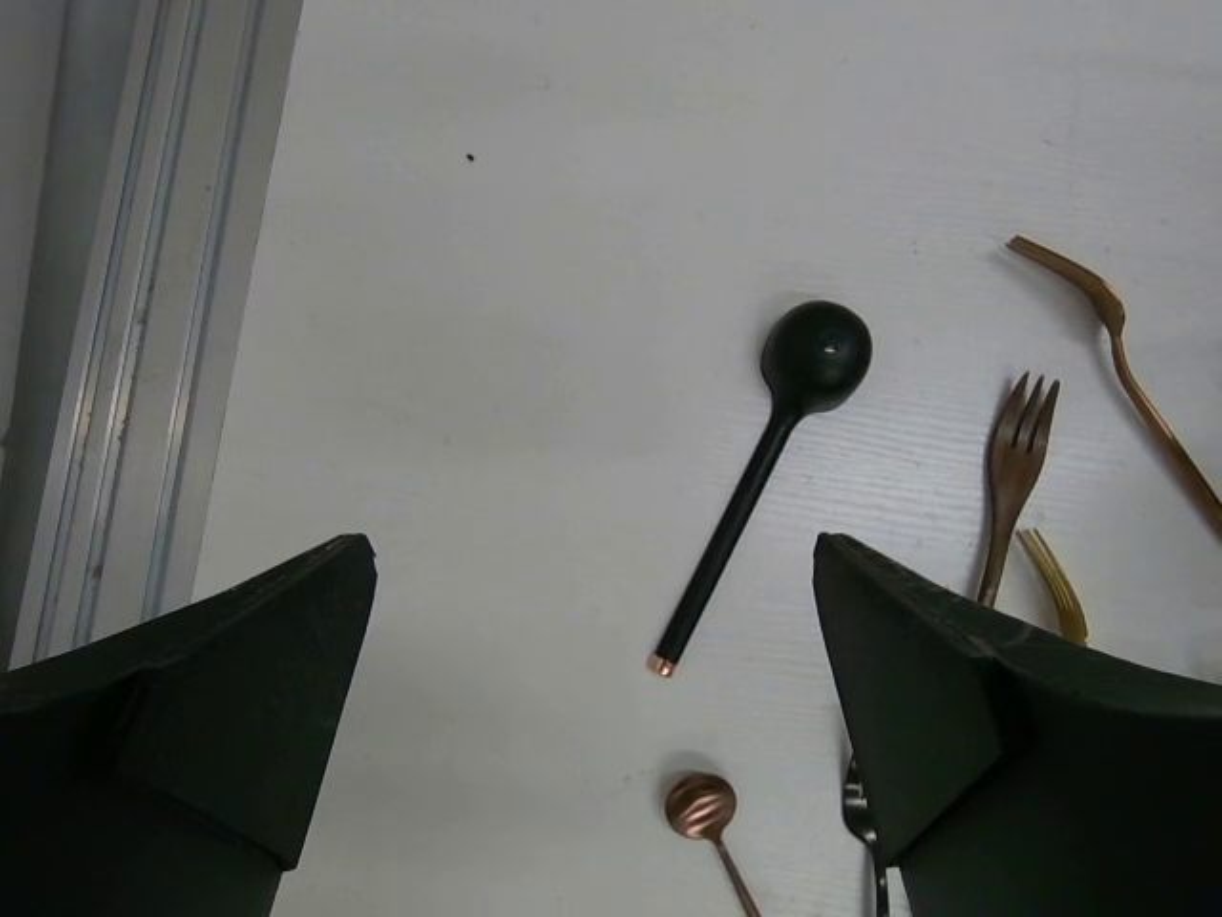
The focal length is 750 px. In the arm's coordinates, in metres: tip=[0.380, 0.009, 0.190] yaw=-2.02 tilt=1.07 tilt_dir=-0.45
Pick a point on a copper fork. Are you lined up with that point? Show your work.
Copper fork: pixel (1106, 304)
Where the gripper would land if lowered vertically: (606, 581)
Offset right in the picture ≈ 0.222 m
Offset up in the picture ≈ 0.118 m
Picture right, in the arm's axes = (cos(yaw), sin(yaw)) = (cos(-2.02), sin(-2.02)) = (-0.434, -0.901)
Picture up, in the arm's axes = (-sin(yaw), cos(yaw)) = (0.901, -0.434)
Move = offset right · picture right + offset up · picture up = 0.222 · (-0.434, -0.901) + 0.118 · (0.901, -0.434) = (0.010, -0.251) m
Goal = tip + move = (0.380, 0.009) + (0.010, -0.251) = (0.390, -0.242) m
Distance to move = √(0.010² + (-0.251)²) = 0.251 m
Lined up (within 0.02 m)? 0.251 ≥ 0.02, so no
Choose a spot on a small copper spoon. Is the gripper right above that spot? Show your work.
Small copper spoon: pixel (697, 805)
Where the gripper would land if lowered vertically: (606, 581)
Offset right in the picture ≈ 0.037 m
Offset up in the picture ≈ -0.090 m
Picture right, in the arm's axes = (cos(yaw), sin(yaw)) = (cos(-2.02), sin(-2.02)) = (-0.434, -0.901)
Picture up, in the arm's axes = (-sin(yaw), cos(yaw)) = (0.901, -0.434)
Move = offset right · picture right + offset up · picture up = 0.037 · (-0.434, -0.901) + (-0.090) · (0.901, -0.434) = (-0.097, 0.006) m
Goal = tip + move = (0.380, 0.009) + (-0.097, 0.006) = (0.283, 0.015) m
Distance to move = √((-0.097)² + 0.006²) = 0.097 m
Lined up (within 0.02 m)? 0.097 ≥ 0.02, so no
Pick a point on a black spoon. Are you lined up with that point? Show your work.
Black spoon: pixel (812, 356)
Where the gripper would land if lowered vertically: (606, 581)
Offset right in the picture ≈ 0.087 m
Offset up in the picture ≈ 0.092 m
Picture right, in the arm's axes = (cos(yaw), sin(yaw)) = (cos(-2.02), sin(-2.02)) = (-0.434, -0.901)
Picture up, in the arm's axes = (-sin(yaw), cos(yaw)) = (0.901, -0.434)
Move = offset right · picture right + offset up · picture up = 0.087 · (-0.434, -0.901) + 0.092 · (0.901, -0.434) = (0.045, -0.118) m
Goal = tip + move = (0.380, 0.009) + (0.045, -0.118) = (0.425, -0.109) m
Distance to move = √(0.045² + (-0.118)²) = 0.126 m
Lined up (within 0.02 m)? 0.126 ≥ 0.02, so no
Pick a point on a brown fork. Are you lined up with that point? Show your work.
Brown fork: pixel (1016, 430)
Where the gripper would land if lowered vertically: (606, 581)
Offset right in the picture ≈ 0.182 m
Offset up in the picture ≈ 0.064 m
Picture right, in the arm's axes = (cos(yaw), sin(yaw)) = (cos(-2.02), sin(-2.02)) = (-0.434, -0.901)
Picture up, in the arm's axes = (-sin(yaw), cos(yaw)) = (0.901, -0.434)
Move = offset right · picture right + offset up · picture up = 0.182 · (-0.434, -0.901) + 0.064 · (0.901, -0.434) = (-0.021, -0.192) m
Goal = tip + move = (0.380, 0.009) + (-0.021, -0.192) = (0.359, -0.183) m
Distance to move = √((-0.021)² + (-0.192)²) = 0.193 m
Lined up (within 0.02 m)? 0.193 ≥ 0.02, so no
